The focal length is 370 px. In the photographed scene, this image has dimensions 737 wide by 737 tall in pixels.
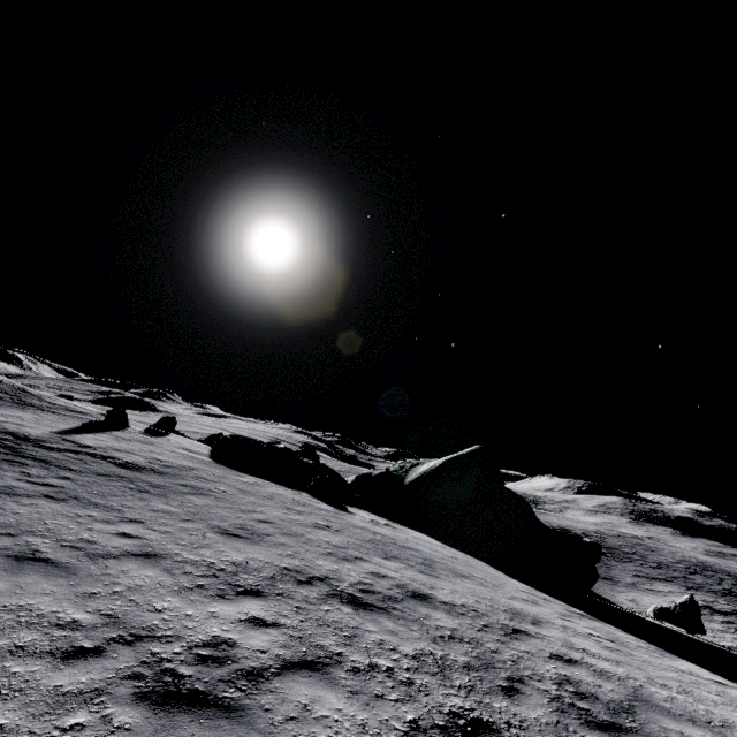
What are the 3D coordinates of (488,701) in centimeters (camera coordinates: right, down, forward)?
(169, 469, 518)

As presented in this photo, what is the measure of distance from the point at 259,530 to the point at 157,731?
23.4 feet

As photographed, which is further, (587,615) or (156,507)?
(587,615)

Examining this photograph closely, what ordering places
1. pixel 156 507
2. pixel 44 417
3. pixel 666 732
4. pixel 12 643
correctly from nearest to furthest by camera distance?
pixel 12 643 < pixel 666 732 < pixel 156 507 < pixel 44 417

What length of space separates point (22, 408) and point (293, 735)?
27071mm

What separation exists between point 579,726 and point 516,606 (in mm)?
5532

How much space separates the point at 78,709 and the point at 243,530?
672 centimetres

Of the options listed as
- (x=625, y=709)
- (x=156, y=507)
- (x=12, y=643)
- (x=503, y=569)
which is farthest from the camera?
(x=503, y=569)

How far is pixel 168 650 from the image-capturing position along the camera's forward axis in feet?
15.3

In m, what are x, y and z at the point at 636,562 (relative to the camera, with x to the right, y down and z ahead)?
(35.37, 25.64, 48.69)

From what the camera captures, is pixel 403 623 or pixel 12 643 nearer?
pixel 12 643

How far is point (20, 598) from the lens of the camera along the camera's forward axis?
5012 millimetres

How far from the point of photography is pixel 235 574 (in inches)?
288

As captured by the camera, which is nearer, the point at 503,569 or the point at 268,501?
the point at 268,501

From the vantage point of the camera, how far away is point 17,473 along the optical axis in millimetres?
10438

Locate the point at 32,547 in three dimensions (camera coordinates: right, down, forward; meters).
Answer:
(-5.90, 3.15, 6.48)

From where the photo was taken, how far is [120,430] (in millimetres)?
22906

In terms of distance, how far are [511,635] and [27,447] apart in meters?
17.0

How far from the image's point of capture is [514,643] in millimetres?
7312

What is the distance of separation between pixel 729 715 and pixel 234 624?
8.85 m

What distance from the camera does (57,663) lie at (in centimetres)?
403

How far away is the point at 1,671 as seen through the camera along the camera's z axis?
3770 millimetres

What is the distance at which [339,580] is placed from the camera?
8.26 m
